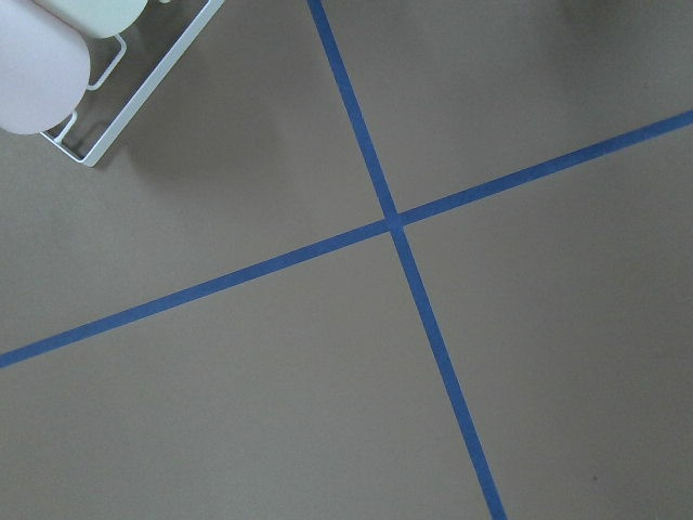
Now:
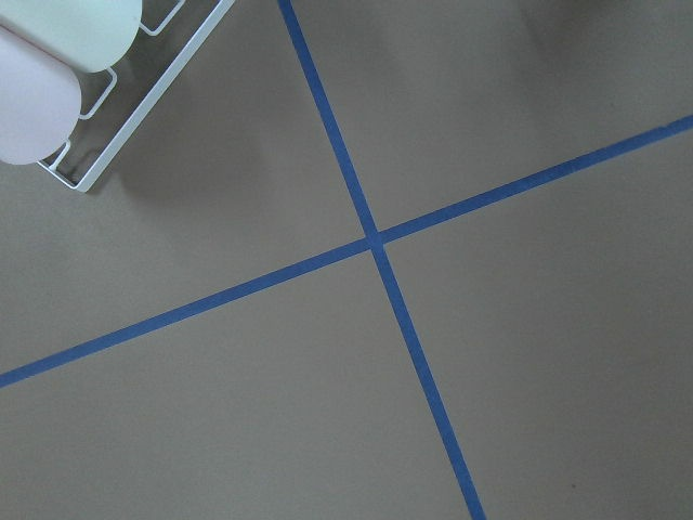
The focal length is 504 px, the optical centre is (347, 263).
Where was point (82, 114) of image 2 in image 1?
[90, 84]
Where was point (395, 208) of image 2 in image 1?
[416, 189]
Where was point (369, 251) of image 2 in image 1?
[388, 233]
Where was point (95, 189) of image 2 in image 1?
[103, 163]
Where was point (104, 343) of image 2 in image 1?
[110, 324]
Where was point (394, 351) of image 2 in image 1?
[412, 337]
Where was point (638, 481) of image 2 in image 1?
[661, 475]
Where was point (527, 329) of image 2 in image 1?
[551, 317]
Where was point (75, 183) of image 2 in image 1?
[81, 157]
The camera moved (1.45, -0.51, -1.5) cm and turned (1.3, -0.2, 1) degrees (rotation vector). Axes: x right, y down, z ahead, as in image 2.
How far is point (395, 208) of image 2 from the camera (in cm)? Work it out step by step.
Same point in image 1: (416, 189)
Lens distortion: small
Corrected for the turn = (416, 189) rotated by (-1.3, 0.2, -1) degrees = (416, 199)
Parallax in x = 416 − 395 = 21 px
Pixels from centre = 416 − 347 = 69 px
Depth = (focal length × move right − pixels from centre × move ahead) ÷ parallax = (504 × 1.45 − 69 × (-1.5)) ÷ 21 = (730.8 − (-103.5)) ÷ 21 = 834.3 ÷ 21 = 39.7 cm
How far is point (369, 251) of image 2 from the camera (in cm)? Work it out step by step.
Same point in image 1: (388, 233)
Lens distortion: small
Corrected for the turn = (388, 233) rotated by (-1.3, 0.2, -1) degrees = (389, 244)
Parallax in x = 389 − 369 = 20 px
Pixels from centre = 389 − 347 = 42 px
Depth = (focal length × move right − pixels from centre × move ahead) ÷ parallax = (504 × 1.45 − 42 × (-1.5)) ÷ 20 = (730.8 − (-63)) ÷ 20 = 793.8 ÷ 20 = 39.7 cm
